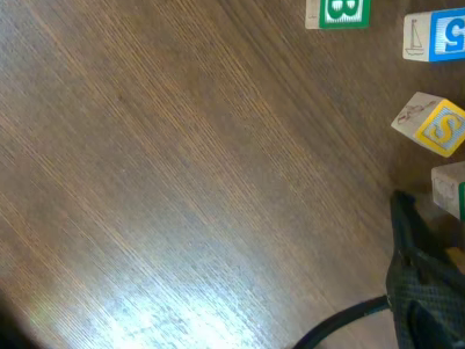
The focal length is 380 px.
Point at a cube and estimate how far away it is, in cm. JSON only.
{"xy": [437, 124], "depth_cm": 24.5}
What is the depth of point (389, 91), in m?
0.27
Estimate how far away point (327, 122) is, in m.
0.28
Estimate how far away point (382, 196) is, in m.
0.29
